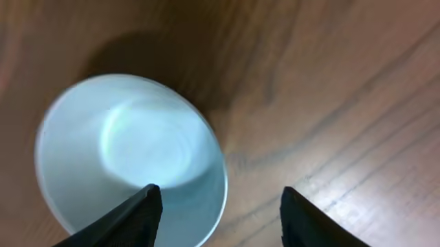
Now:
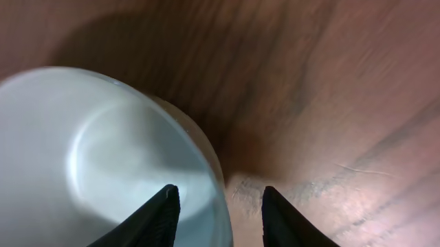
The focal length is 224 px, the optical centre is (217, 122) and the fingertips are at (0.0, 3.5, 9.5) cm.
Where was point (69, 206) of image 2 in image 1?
[100, 172]
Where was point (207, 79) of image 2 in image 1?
[207, 79]
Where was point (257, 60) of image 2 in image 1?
[241, 67]
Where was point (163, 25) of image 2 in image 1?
[175, 41]
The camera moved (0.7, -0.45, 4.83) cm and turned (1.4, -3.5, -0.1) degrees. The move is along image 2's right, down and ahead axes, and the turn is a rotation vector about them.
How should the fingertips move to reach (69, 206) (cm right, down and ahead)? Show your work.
Match in image 1: (100, 172)
Lens distortion: small
With the camera's turn undone = (100, 172) rotated by (-1.4, 3.5, 0.1) degrees = (116, 176)
Disparity in x = 116 - 69 = 47 px
Pixels from centre = 116 - 217 = -101 px
Depth = (focal length · move right - pixels from centre · move ahead) / disparity = (224 · 0.7 - (-101) · 4.83) / 47 = (156.8 - (-487.83)) / 47 = 644.63 / 47 = 13.7 cm
Right of the camera ≈ -9.2 cm
Down from the camera ≈ 5.2 cm
Offset = (right, down, depth) - fingertips = (-9.2, 5.2, 13.7) - (0.0, 3.5, 9.5) = (-9.2, 1.7, 4.2) cm
Would closing now pinch that exact spot? no
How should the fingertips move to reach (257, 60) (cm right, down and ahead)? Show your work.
Match in image 1: (241, 67)
Lens distortion: small, but the shift is too small to rely on once the turn is undone
Depth by eye ≈ 10.4 cm
Right of the camera = (x - centre x) · depth / focal length = (257 - 217) · 10.4 / 224 = 1.9 cm
Down from the camera = (y - centre y) · depth / focal length = (60 - 122) · 10.4 / 224 = -2.9 cm
Offset = (right, down, depth) - fingertips = (1.9, -2.9, 10.4) - (0.0, 3.5, 9.5) = (1.9, -6.4, 0.9) cm
Would closing now pinch that exact spot? no
